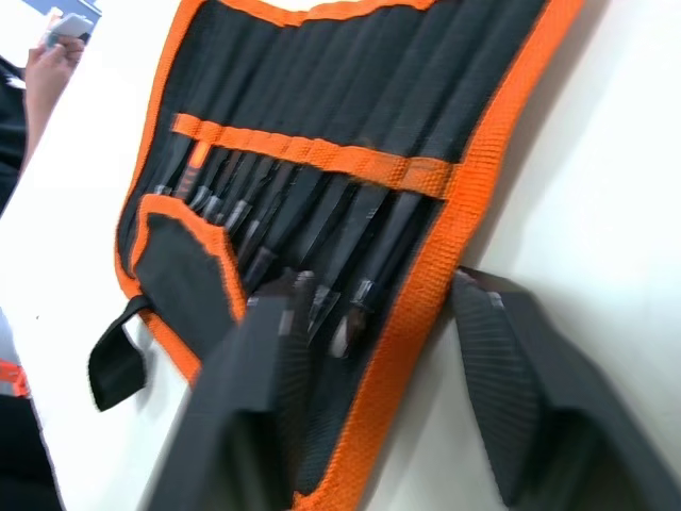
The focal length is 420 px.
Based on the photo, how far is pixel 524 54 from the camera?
9.6 centimetres

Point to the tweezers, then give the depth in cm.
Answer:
(319, 229), 12.6 cm

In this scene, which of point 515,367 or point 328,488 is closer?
point 515,367

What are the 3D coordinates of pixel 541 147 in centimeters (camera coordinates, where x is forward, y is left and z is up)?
(9.5, -4.6, 2.4)

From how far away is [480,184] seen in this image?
96 mm

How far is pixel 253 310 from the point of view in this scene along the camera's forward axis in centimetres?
7.5

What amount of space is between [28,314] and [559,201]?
1.212ft

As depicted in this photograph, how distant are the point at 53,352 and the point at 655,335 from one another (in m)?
0.30

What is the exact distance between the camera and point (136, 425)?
0.568 feet

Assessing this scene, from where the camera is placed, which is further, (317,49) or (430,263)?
(317,49)

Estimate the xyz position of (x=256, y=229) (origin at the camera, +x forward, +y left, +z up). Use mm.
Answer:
(148, 29, 8)

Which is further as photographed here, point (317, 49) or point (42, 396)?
point (42, 396)

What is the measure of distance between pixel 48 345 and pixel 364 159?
10.22 inches

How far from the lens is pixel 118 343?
0.585ft

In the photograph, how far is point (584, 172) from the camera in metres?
0.09

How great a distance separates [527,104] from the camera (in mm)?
97

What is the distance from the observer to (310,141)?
5.50 inches
